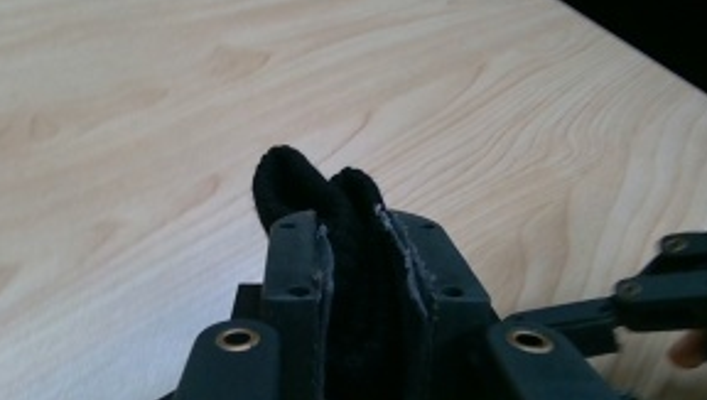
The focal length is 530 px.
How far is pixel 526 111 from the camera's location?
33.2 centimetres

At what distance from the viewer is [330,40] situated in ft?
1.050

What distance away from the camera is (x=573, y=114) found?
0.347 metres

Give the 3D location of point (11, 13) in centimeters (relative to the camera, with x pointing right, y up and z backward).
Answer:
(-16.8, 9.2, -24.8)

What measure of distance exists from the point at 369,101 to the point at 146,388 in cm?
18.9

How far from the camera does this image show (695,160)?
354 mm

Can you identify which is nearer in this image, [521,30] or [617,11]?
[521,30]

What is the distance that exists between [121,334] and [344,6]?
265 millimetres

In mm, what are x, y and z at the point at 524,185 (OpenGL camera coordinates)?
(86, 7, -283)

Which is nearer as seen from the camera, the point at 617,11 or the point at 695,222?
the point at 695,222

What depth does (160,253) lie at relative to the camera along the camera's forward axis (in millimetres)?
187

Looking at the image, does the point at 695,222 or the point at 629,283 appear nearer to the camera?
the point at 629,283

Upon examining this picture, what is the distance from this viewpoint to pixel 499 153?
295 mm

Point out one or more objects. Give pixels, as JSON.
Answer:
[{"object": "sock", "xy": [312, 190]}]

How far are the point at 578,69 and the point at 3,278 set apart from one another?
0.373m

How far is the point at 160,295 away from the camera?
176 millimetres

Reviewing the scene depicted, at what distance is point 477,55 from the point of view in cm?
36.4
